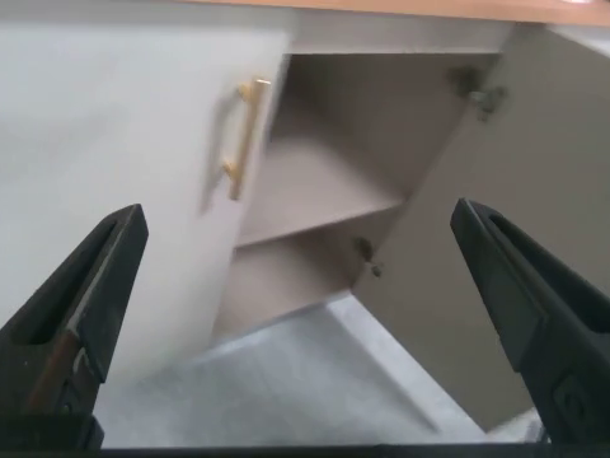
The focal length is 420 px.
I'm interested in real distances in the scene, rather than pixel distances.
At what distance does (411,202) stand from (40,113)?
0.632 metres

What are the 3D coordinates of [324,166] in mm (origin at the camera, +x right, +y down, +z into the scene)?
(36, -120, 800)

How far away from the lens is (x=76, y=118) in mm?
301

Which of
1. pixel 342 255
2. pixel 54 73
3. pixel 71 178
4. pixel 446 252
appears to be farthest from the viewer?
pixel 342 255

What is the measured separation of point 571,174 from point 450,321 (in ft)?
1.117

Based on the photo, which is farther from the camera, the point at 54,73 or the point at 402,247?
the point at 402,247

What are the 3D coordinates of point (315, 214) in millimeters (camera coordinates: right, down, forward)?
(17, -24, 697)

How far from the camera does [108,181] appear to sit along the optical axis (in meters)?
0.367

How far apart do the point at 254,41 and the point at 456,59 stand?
0.426 meters

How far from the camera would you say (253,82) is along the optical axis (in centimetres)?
37.0

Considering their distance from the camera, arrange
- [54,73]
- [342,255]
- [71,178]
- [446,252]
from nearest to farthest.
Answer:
[54,73]
[71,178]
[446,252]
[342,255]

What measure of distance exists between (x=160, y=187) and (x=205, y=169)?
5.0cm

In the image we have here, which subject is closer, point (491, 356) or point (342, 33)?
point (342, 33)

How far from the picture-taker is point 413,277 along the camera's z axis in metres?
0.831

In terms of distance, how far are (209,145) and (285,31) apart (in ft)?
0.419

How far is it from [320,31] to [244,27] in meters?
0.081

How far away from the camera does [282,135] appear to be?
0.837 meters

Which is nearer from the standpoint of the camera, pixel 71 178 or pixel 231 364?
pixel 71 178

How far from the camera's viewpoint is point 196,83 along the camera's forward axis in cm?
34.0

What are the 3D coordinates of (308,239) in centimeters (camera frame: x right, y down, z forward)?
(0.6, 2.7, 102.9)

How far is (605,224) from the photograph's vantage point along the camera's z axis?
584 mm

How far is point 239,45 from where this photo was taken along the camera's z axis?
0.337m

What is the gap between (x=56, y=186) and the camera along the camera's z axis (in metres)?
0.339
